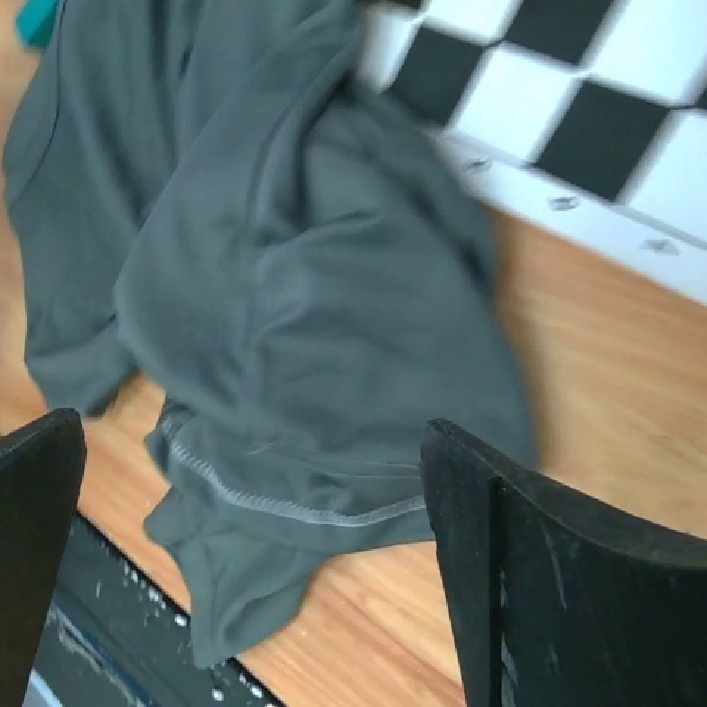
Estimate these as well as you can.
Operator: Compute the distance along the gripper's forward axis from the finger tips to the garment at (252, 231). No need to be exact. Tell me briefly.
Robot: 13 centimetres ahead.
